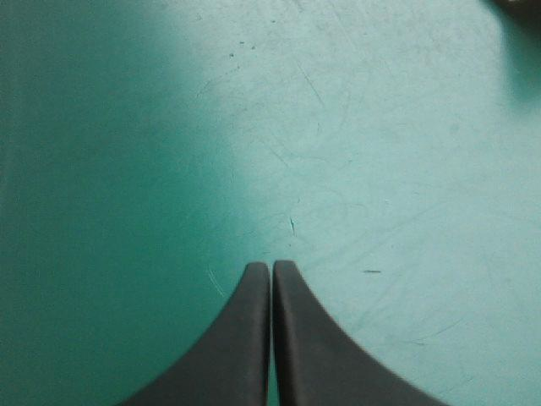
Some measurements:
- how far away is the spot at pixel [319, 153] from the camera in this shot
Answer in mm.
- Roughly 257mm from the viewpoint.
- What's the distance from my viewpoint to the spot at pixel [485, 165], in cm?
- The camera is 23.9cm from the spot at pixel [485, 165].
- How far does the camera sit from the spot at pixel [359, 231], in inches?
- That's 9.2in.
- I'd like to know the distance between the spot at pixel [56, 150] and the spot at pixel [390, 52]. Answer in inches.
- I'd say 9.2in.
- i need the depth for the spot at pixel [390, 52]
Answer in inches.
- Looks like 11.1in.
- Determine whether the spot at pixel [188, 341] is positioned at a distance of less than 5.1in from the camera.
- no
